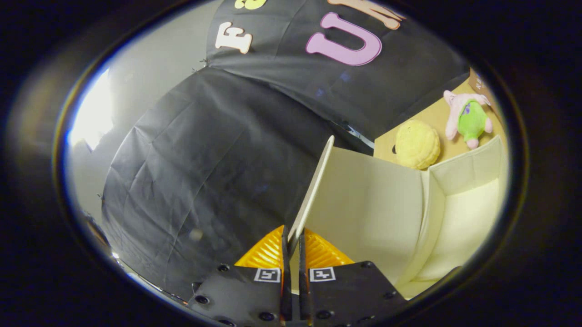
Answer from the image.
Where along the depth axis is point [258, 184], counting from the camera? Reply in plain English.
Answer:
The camera is 61.3 cm from point [258, 184].
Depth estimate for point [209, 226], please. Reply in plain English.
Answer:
51.3 cm, roughly.
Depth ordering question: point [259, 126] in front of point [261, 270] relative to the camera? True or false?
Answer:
False
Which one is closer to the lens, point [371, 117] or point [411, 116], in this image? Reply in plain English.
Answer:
Going with point [411, 116].
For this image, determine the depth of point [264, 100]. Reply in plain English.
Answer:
It's about 75.8 cm away.
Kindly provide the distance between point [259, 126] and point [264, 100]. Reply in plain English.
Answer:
Close to 22.5 cm.
